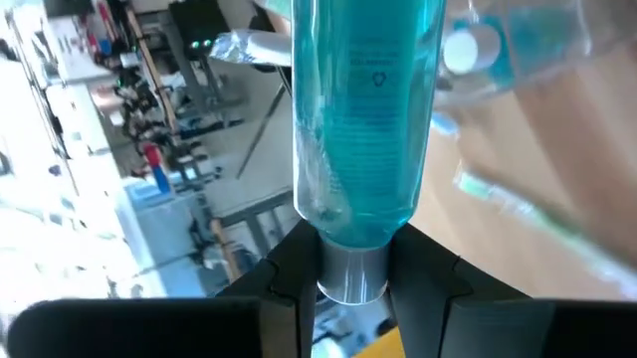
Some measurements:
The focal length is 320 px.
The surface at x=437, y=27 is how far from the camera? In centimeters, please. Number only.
7.3
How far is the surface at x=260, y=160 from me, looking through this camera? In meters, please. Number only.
3.526
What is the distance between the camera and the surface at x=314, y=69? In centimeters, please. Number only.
7.0
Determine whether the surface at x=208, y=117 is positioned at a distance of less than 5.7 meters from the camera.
yes
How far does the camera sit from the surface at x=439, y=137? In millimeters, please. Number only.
336
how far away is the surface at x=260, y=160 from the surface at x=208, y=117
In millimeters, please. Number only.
703
